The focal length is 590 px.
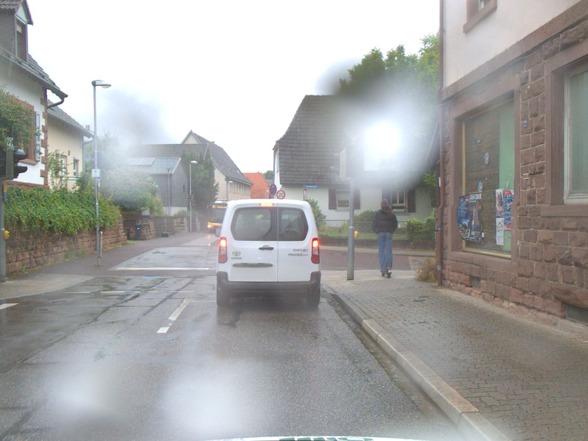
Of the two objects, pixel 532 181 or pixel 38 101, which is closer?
pixel 532 181

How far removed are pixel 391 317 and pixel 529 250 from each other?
6.90ft

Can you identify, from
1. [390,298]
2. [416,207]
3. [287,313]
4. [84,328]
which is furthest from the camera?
[416,207]

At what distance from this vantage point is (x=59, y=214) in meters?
18.7

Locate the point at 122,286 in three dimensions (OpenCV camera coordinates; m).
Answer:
(-3.83, 1.40, 13.28)

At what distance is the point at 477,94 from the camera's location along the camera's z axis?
10172 millimetres

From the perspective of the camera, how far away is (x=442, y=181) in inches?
466

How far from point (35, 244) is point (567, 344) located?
14734mm

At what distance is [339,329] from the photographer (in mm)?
8246

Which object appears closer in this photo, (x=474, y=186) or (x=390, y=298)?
(x=390, y=298)

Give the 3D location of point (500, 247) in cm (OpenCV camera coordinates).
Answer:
(346, 44, 995)

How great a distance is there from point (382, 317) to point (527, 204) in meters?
2.56

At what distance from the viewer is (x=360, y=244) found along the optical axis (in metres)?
28.4

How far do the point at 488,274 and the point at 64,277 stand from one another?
35.3 feet

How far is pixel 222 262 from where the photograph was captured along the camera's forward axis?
31.7 feet

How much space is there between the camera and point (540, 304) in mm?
7929

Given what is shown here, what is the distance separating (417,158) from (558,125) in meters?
30.5

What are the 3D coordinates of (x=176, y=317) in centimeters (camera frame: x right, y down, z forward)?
(-180, 141, 909)

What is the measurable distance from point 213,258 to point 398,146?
2319 centimetres

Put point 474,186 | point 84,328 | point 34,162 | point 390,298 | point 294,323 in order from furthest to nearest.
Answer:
1. point 34,162
2. point 474,186
3. point 390,298
4. point 294,323
5. point 84,328

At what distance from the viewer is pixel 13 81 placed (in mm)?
20649

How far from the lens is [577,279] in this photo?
22.9ft

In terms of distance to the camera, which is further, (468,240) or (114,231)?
(114,231)
